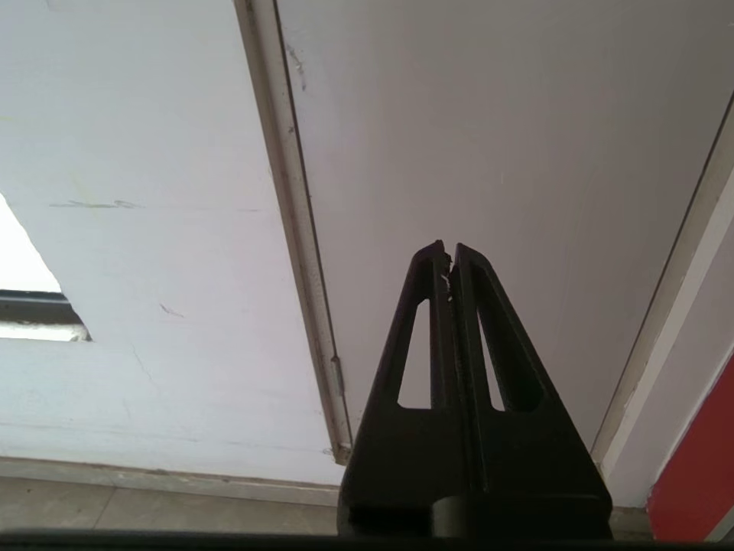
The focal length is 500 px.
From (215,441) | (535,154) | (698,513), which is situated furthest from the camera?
(215,441)

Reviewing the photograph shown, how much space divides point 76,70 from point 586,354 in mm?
828

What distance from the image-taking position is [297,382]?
892mm

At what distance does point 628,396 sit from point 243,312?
67.5cm

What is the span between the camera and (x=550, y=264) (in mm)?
706

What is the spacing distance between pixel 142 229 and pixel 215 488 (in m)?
0.651

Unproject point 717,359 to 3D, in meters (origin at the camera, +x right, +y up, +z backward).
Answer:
(0.541, -0.129, -0.720)

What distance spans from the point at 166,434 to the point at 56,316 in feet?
1.026

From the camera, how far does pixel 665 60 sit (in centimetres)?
52.8

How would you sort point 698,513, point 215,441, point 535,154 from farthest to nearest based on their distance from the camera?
point 215,441 > point 698,513 > point 535,154

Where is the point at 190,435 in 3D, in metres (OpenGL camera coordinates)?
(-0.360, -0.330, -1.042)

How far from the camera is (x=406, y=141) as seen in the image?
0.638m

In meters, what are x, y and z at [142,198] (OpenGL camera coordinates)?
(-0.314, 0.108, -0.725)

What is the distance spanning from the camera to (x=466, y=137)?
62.0 centimetres

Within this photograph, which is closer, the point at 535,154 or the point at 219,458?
the point at 535,154

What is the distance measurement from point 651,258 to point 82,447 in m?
1.196

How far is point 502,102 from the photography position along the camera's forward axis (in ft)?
1.927

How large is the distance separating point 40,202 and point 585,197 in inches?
30.48

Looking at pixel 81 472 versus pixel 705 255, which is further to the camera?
pixel 81 472

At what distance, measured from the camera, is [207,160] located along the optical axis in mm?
673

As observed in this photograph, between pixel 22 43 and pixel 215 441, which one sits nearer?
pixel 22 43

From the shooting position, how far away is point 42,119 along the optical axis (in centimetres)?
68.2

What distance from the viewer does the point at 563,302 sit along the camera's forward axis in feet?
2.428
